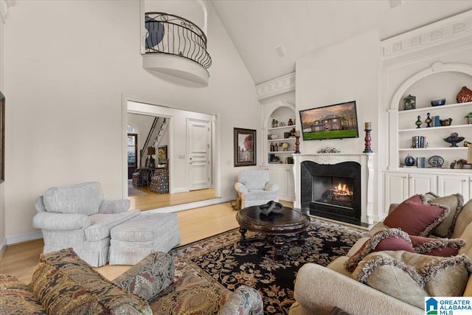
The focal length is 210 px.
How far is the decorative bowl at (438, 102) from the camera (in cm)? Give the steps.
Opposite edges: (430, 103), (445, 101)
Real span: about 27.1 cm
Span in pixels = sqrt((445 - 430)^2 + (103 - 101)^2) = 15 px
Distance = focal length * real span / span in pixels = 210 * 27.1 / 15 = 379.4 cm
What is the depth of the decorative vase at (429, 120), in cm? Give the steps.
Opposite edges: (428, 112), (428, 127)
Real span: about 27.5 cm
Span in pixels = 127 - 112 = 15 px
Distance = focal length * real span / span in pixels = 210 * 27.5 / 15 = 385.0 cm
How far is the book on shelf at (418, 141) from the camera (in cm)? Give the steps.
Opposite edges: (411, 142), (426, 142)
Real span: about 27.4 cm
Span in pixels = 426 - 411 = 15 px
Distance = focal length * real span / span in pixels = 210 * 27.4 / 15 = 383.6 cm
